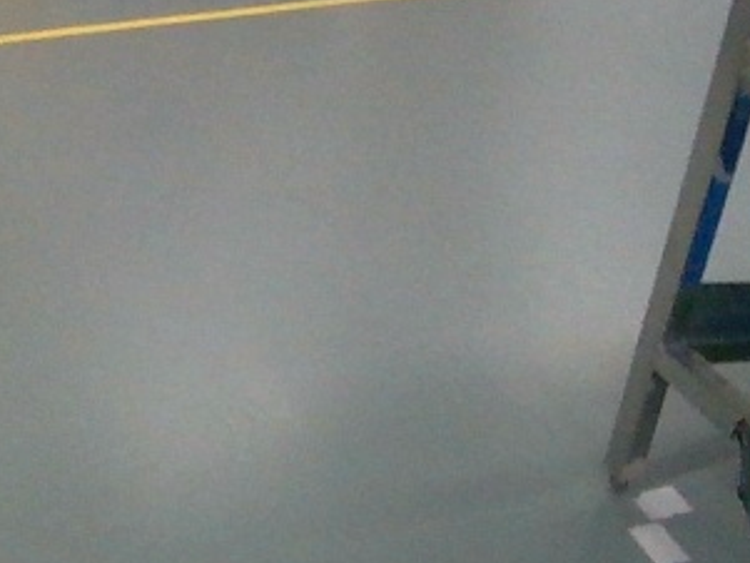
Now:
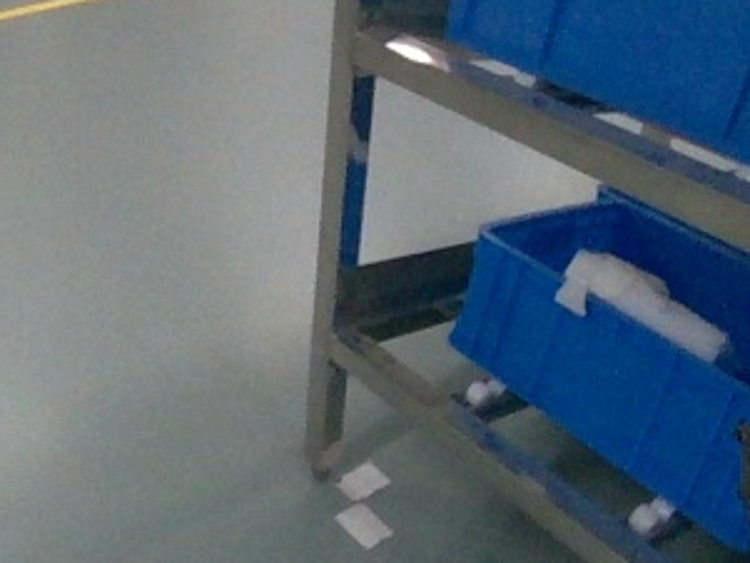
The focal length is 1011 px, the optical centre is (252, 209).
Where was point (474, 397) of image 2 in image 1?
out of view
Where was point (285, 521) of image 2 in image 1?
[576, 523]
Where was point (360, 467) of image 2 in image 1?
[661, 487]
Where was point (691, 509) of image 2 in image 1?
out of view
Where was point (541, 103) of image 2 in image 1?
out of view
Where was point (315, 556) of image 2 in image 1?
out of view
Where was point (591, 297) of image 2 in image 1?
out of view
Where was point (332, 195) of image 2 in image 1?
[689, 205]
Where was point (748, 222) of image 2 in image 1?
out of view
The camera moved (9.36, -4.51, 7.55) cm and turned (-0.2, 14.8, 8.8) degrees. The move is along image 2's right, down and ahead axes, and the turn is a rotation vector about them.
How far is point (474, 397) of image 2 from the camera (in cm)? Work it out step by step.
Same point in image 1: out of view, so can't triangulate
Depth ≈ 120.5 cm
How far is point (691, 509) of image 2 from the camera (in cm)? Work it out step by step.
Same point in image 1: out of view, so can't triangulate
Depth ≈ 103.5 cm
